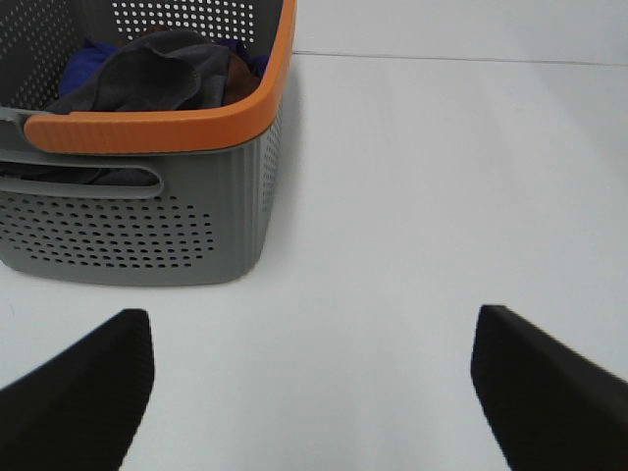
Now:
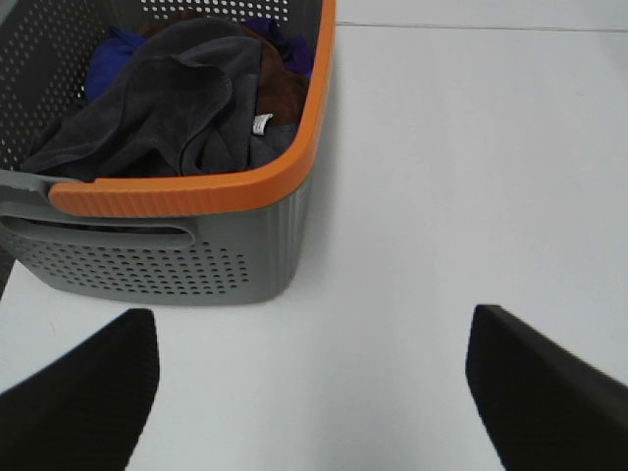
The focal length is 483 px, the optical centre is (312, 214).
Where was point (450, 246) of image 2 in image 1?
[409, 233]
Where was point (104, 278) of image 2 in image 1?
[69, 248]
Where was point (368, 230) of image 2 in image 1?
[331, 220]
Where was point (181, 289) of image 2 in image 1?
[146, 261]
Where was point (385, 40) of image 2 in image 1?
[343, 67]
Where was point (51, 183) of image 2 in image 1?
[27, 116]
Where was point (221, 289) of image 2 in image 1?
[186, 261]
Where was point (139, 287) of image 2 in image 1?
[104, 260]
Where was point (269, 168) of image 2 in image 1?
[235, 106]
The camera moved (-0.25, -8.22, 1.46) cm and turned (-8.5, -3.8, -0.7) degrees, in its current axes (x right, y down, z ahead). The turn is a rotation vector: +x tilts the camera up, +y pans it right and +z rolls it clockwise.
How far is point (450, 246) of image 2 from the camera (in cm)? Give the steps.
In image 1: (409, 233)
Lens distortion: small
Corrected for the turn = (409, 233) rotated by (8.5, 3.8, 0.7) degrees = (444, 162)
Parallax in y = 162 - 246 = -84 px
Pixels from centre = 162 - 214 = -52 px
Depth = (focal length * move down - pixels from centre * move ahead) / parallax = (483 * (-8.22) - (-52) * 1.46) / (-84) = (-3970.26 - (-75.92)) / (-84) = -3894.34 / (-84) = 46.4 cm
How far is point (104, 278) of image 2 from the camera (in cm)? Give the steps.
In image 1: (69, 248)
Lens distortion: small
Corrected for the turn = (69, 248) rotated by (8.5, 3.8, 0.7) degrees = (108, 174)
Parallax in y = 174 - 278 = -104 px
Pixels from centre = 174 - 214 = -40 px
Depth = (focal length * move down - pixels from centre * move ahead) / parallax = (483 * (-8.22) - (-40) * 1.46) / (-104) = (-3970.26 - (-58.4)) / (-104) = -3911.86 / (-104) = 37.6 cm
